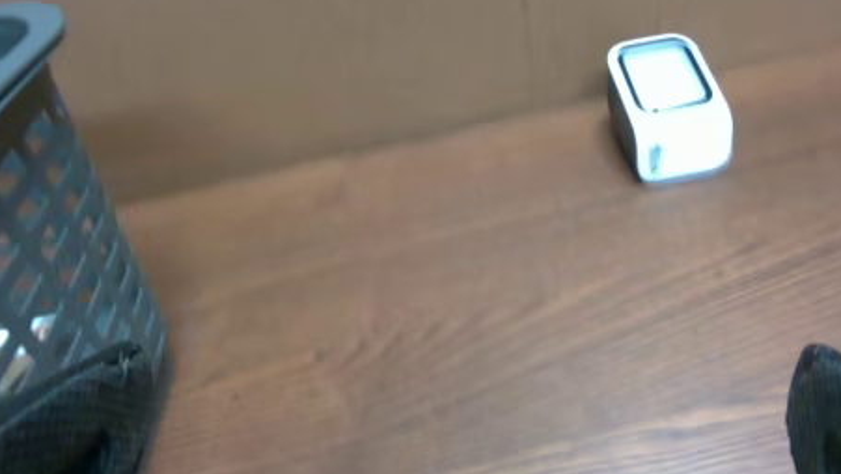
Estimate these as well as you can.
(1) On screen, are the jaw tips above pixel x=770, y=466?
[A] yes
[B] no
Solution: A
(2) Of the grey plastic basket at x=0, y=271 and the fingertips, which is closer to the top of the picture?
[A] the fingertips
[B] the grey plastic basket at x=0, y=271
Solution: B
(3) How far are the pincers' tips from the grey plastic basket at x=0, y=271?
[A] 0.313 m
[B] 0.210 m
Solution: A
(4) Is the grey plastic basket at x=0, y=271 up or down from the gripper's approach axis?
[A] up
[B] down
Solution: B
